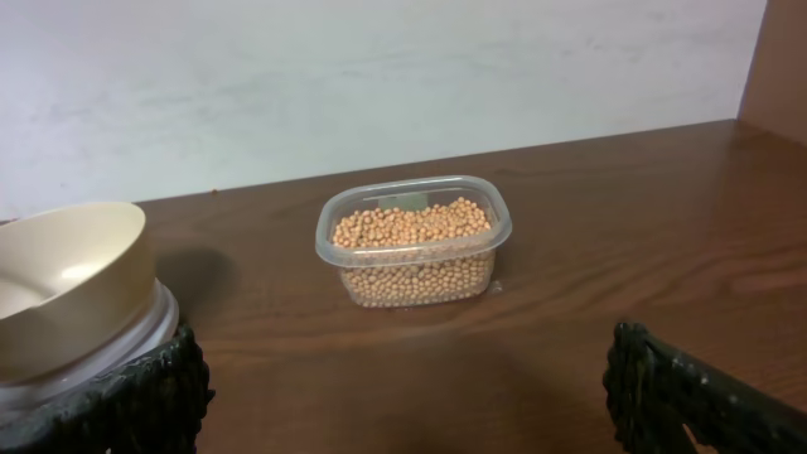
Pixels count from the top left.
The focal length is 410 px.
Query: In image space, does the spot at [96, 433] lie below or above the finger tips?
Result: below
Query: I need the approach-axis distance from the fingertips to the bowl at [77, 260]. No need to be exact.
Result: approx. 25 centimetres
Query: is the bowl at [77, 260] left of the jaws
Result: yes
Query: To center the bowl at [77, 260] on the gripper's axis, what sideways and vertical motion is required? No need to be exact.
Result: left by 30 centimetres, then down by 11 centimetres
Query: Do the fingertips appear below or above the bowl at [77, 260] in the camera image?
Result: below
